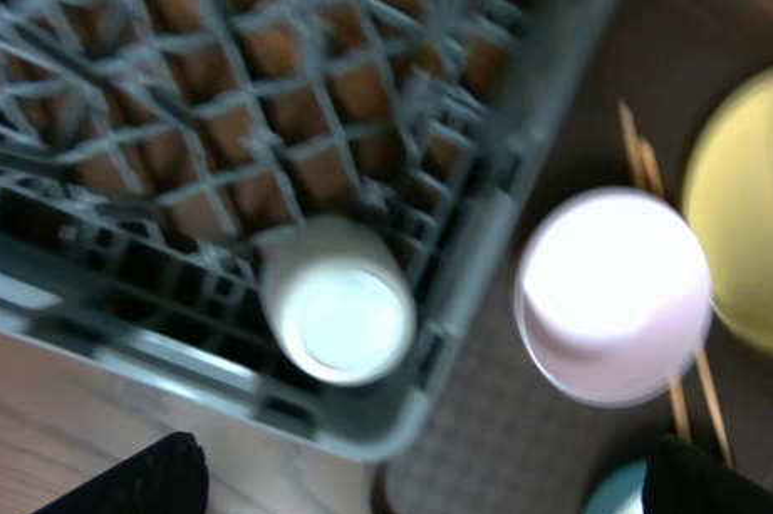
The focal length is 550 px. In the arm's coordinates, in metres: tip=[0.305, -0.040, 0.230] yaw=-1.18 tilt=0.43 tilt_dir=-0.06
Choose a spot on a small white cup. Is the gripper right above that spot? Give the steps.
Small white cup: pixel (337, 302)
Spot straight below the gripper: (351, 334)
Offset right in the image ≈ -0.005 m
Offset up in the image ≈ 0.013 m
Image right, in the arm's axes = (cos(yaw), sin(yaw)) = (cos(-1.18), sin(-1.18)) = (0.381, -0.925)
Image up, in the arm's axes = (-sin(yaw), cos(yaw)) = (0.925, 0.381)
Move = offset right × image right + offset up × image up = -0.005 × (0.381, -0.925) + 0.013 × (0.925, 0.381) = (0.010, 0.010) m
Goal = tip + move = (0.305, -0.040) + (0.010, 0.010) = (0.315, -0.030) m
Length of the move = √(0.010² + 0.010²) = 0.014 m
Lined up (within 0.02 m)? 0.014 < 0.02, so yes
